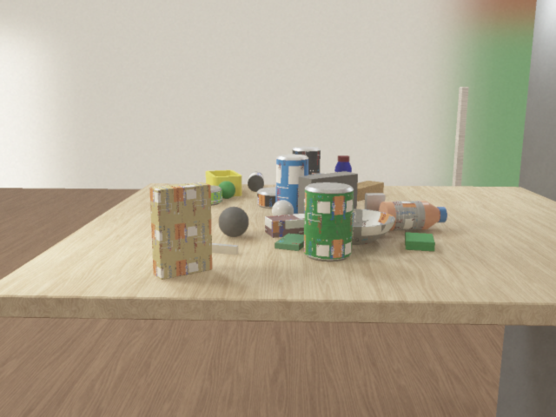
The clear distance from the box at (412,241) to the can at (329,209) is 0.096 metres.
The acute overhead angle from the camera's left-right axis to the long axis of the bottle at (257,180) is 88 deg.
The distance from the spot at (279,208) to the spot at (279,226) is 0.102 metres.
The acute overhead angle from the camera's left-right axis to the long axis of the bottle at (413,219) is 8 deg.
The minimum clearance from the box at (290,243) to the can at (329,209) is 0.012 metres.
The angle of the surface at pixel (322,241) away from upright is 0 deg.
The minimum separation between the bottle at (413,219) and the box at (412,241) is 0.049 metres.
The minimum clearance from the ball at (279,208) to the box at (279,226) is 0.045 metres.
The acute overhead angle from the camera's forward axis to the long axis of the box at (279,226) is 70 deg.
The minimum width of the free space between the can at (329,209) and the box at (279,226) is 0.089 metres.
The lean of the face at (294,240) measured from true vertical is 89 deg.
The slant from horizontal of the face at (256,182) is 89 deg.
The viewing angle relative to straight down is 78 deg.
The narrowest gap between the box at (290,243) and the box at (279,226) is 0.015 metres.
